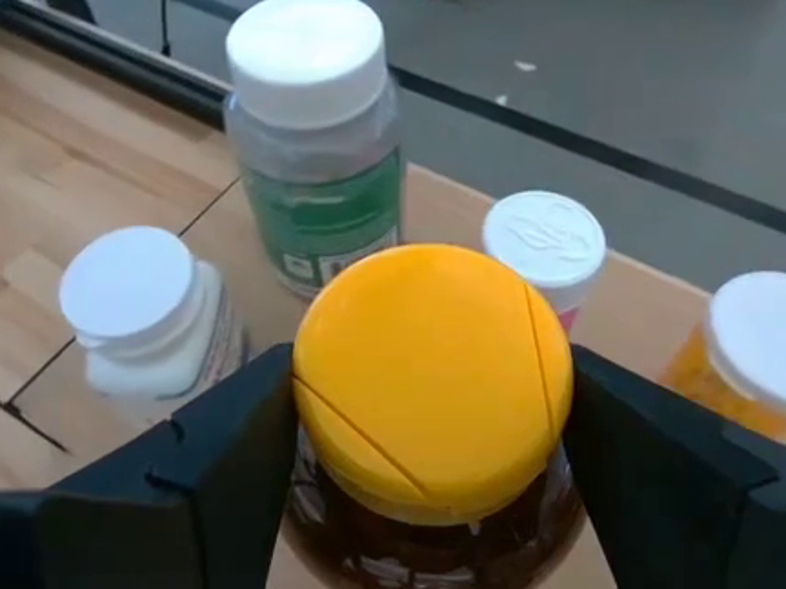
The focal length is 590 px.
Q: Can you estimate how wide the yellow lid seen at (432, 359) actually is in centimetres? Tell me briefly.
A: 4.3 cm wide.
